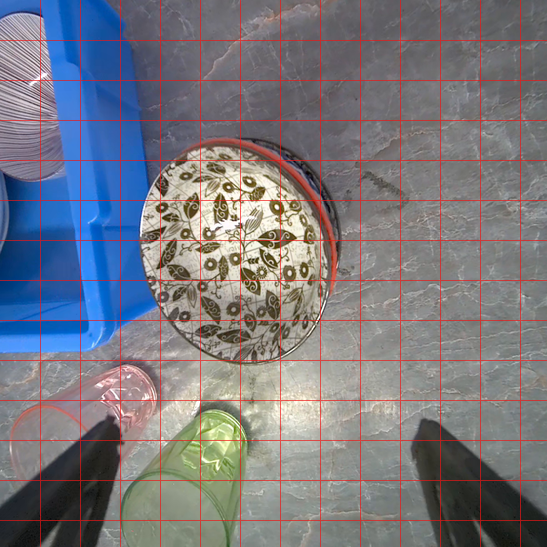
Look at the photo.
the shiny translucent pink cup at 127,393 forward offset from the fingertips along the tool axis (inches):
5
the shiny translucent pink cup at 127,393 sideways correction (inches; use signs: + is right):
-5
